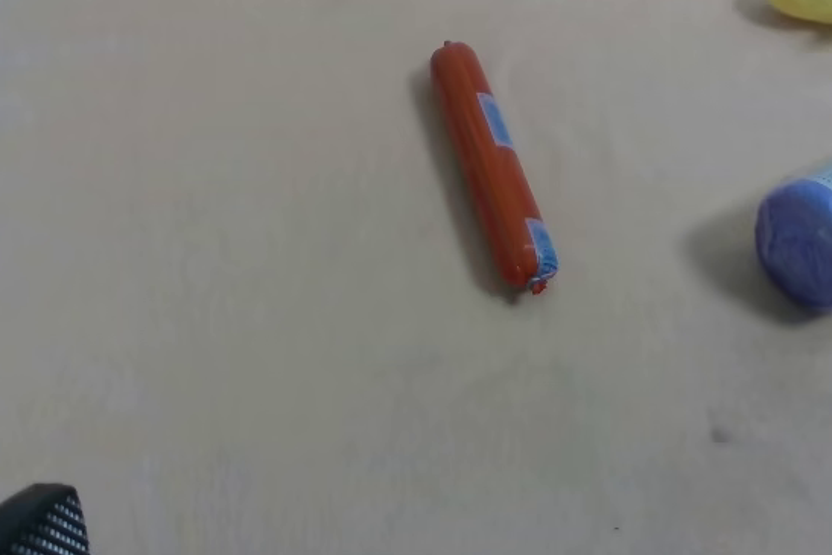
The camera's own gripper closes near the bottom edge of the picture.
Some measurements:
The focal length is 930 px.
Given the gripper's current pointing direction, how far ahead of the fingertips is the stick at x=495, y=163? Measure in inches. Looks like 13.8in.
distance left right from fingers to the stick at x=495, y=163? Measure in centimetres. 2.6cm to the right.
